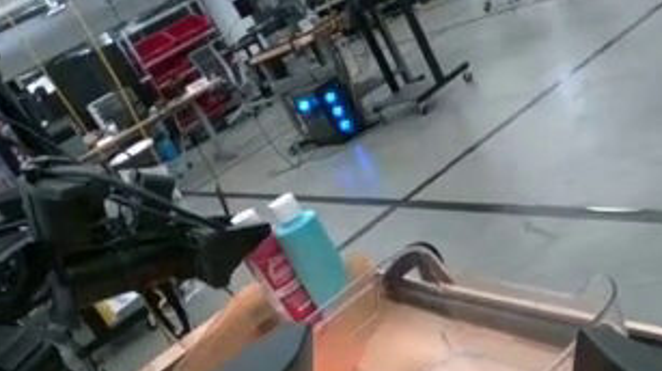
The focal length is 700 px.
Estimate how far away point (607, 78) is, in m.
3.95
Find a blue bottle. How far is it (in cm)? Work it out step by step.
Pixel: (315, 255)
Opposite edges: (280, 196), (335, 294)
Span in pixels = √((335 - 280)² + (294 - 196)²) = 112 px
Actual span ≈ 12.0 cm
Distance from the camera = focal length · actual span / span in pixels = 700 · 12.0 / 112 = 75.0 cm
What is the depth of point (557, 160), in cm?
326.3
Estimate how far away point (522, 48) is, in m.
5.34
